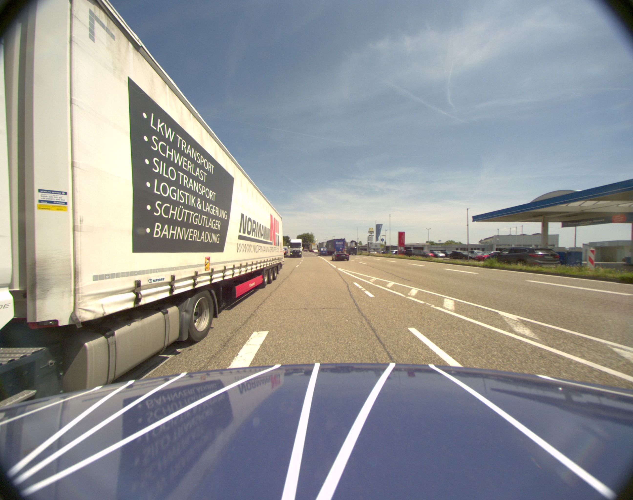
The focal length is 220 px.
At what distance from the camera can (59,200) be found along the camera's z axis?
1.81 metres

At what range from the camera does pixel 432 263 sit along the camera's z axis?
2083 centimetres

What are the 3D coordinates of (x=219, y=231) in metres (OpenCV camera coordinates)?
(-1.98, -0.42, 4.49)

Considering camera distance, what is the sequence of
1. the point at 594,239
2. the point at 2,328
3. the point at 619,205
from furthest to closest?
the point at 594,239
the point at 619,205
the point at 2,328

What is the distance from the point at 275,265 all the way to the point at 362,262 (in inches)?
542

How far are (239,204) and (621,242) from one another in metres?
54.6

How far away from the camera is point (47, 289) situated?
1.77m

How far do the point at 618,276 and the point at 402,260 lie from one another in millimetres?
17452

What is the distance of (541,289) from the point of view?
757 cm

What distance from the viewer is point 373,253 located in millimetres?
46310

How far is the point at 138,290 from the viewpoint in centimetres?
249

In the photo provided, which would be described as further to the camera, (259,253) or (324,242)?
(324,242)

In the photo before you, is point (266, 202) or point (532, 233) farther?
point (532, 233)

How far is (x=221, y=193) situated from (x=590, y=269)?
15.6 m

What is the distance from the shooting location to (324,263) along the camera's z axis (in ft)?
79.1

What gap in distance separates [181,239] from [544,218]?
32.1 meters

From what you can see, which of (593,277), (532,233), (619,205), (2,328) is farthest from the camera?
(532,233)

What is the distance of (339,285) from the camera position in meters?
10.0

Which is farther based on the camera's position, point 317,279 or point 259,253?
point 317,279

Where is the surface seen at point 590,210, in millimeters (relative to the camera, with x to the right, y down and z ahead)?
(24118, -3748, 19680)

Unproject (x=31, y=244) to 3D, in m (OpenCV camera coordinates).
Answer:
(-2.23, -0.06, 1.73)

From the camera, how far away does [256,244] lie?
24.8 feet

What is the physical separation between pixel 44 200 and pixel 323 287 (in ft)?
28.5
